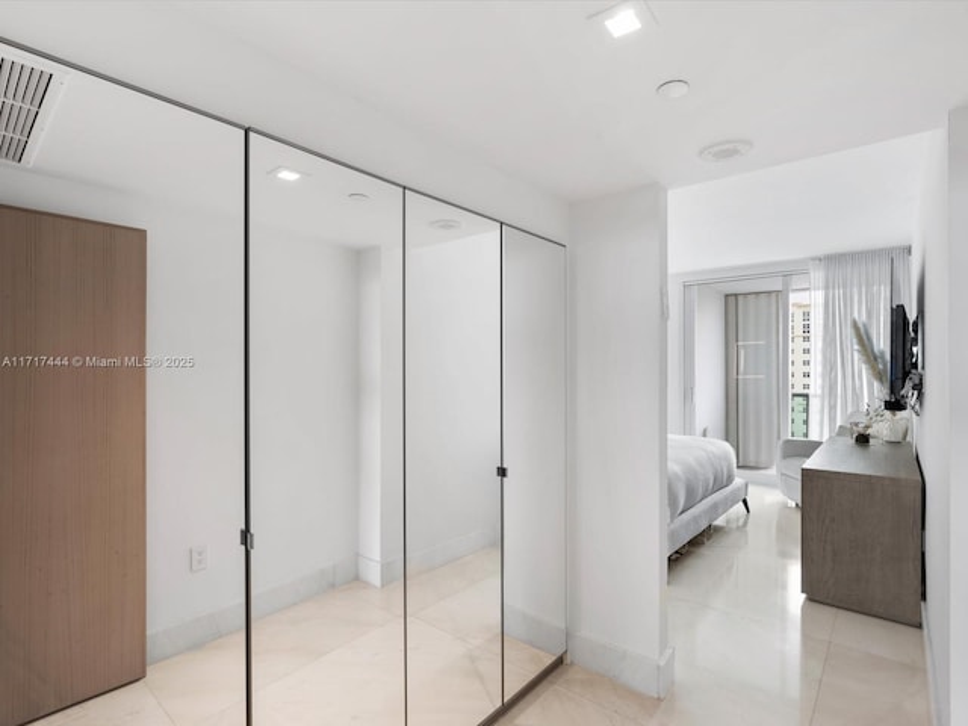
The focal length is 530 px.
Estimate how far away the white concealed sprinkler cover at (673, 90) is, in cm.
157.7
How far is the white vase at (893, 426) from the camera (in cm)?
428.5
